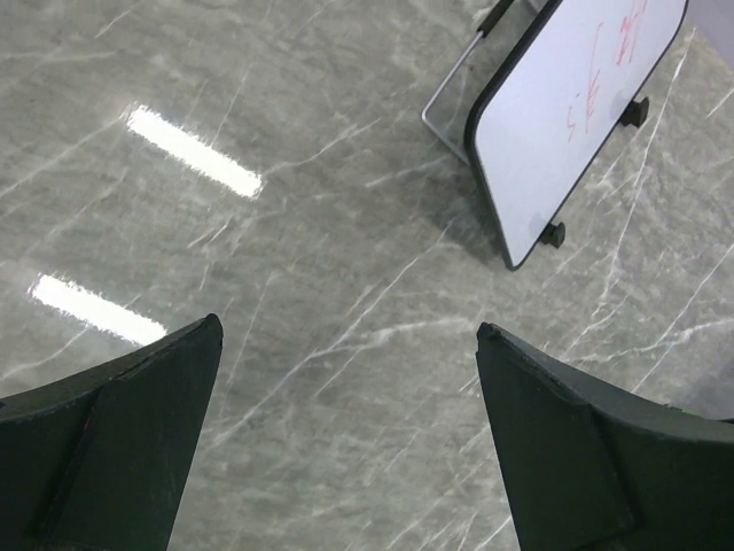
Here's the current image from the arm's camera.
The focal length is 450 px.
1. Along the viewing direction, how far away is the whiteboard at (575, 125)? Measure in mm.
From the viewpoint of this photo, the whiteboard at (575, 125) is 343 millimeters away.
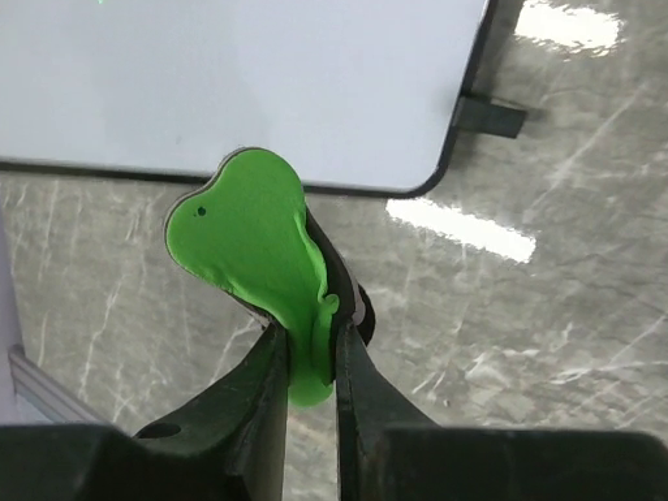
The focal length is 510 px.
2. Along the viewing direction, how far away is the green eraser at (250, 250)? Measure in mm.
From the viewpoint of this photo, the green eraser at (250, 250) is 130 millimeters away.
